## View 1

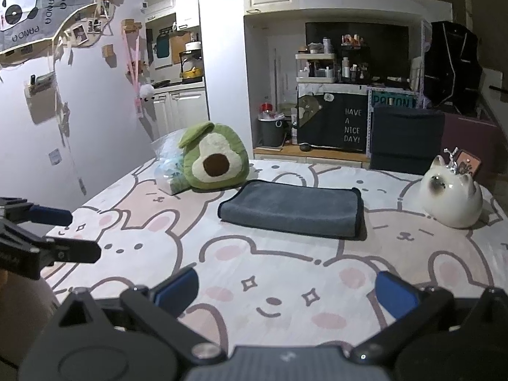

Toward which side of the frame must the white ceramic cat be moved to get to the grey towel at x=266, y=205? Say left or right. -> left
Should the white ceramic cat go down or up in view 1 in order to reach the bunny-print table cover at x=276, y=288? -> down
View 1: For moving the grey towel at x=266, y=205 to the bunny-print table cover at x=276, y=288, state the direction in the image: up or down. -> down
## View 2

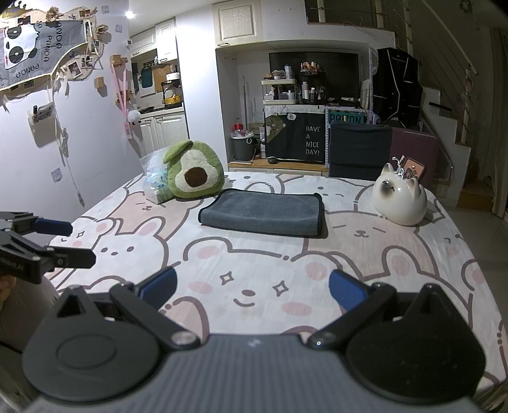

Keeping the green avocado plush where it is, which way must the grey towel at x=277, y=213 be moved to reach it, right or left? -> left
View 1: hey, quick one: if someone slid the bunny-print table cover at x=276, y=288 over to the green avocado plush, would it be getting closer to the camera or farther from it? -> farther
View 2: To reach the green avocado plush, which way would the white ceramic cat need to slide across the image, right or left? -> left
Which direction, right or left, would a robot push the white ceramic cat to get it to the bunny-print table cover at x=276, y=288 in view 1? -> left
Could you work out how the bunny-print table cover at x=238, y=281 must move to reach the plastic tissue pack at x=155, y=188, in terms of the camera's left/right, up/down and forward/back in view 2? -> 10.9 inches to the left, 8.1 inches up, 10.6 inches forward
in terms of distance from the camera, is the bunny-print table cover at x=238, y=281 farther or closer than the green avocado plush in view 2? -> closer
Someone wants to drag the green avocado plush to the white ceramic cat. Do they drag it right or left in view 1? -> right
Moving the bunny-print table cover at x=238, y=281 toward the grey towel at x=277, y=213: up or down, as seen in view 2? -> up
